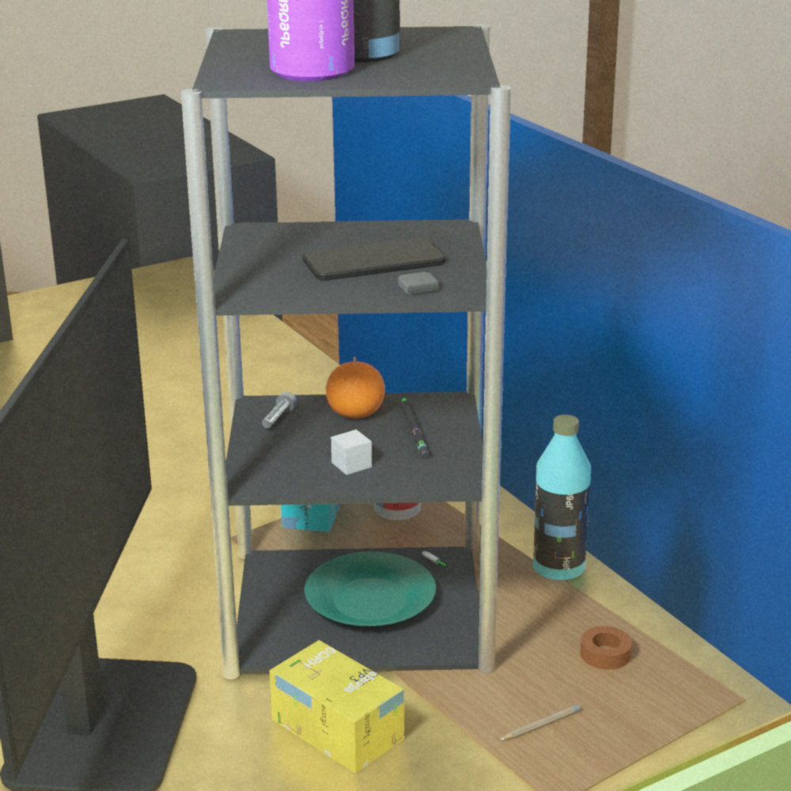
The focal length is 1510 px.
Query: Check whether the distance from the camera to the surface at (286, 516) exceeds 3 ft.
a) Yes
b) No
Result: a) Yes
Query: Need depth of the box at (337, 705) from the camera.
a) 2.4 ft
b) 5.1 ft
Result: b) 5.1 ft
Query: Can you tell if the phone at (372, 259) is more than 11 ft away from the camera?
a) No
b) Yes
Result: a) No
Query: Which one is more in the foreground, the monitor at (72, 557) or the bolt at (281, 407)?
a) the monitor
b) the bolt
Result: a) the monitor
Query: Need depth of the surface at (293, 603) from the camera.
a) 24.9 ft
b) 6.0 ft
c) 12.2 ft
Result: b) 6.0 ft
